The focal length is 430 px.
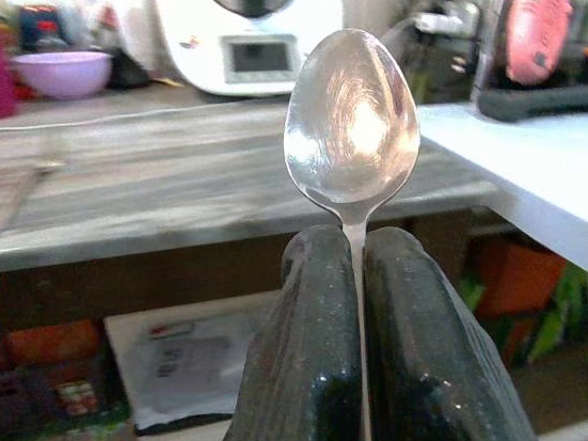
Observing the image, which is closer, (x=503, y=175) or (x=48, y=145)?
(x=503, y=175)

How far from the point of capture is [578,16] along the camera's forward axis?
736mm

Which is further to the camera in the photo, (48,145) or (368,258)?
(48,145)

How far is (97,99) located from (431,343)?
0.812 m

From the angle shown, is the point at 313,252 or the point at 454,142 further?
the point at 454,142

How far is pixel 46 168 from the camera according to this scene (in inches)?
18.36

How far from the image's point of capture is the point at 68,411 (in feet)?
3.309

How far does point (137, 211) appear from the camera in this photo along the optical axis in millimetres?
375

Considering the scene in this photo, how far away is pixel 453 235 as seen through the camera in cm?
40.8

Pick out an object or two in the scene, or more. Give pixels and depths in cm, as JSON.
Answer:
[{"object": "shiny metal spoon", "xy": [351, 115], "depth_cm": 12.2}]

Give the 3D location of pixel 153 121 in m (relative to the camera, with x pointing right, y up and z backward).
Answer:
(-0.202, 0.143, -0.627)

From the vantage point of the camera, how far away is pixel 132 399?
2.503ft

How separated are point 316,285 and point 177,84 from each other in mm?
876

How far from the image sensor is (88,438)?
0.987 metres

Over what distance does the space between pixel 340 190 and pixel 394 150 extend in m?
0.019

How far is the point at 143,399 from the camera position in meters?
0.762

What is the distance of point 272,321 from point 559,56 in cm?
83.6

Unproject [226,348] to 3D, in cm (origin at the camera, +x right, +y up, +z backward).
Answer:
(-13.3, -25.1, -85.8)
